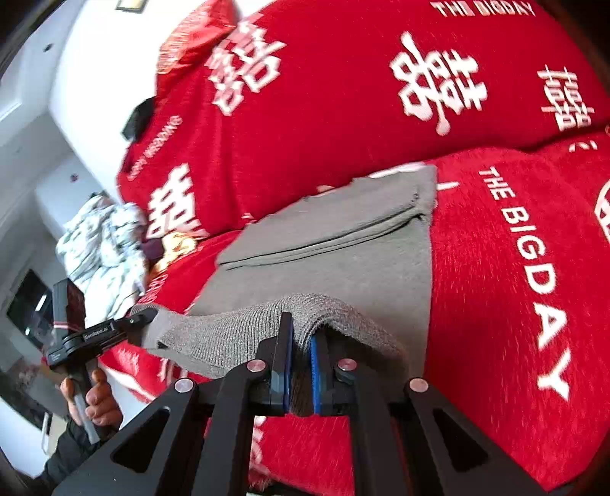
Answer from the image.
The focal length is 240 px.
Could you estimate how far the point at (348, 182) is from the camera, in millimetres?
496
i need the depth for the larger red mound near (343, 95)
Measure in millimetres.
368
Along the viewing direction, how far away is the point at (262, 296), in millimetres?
314
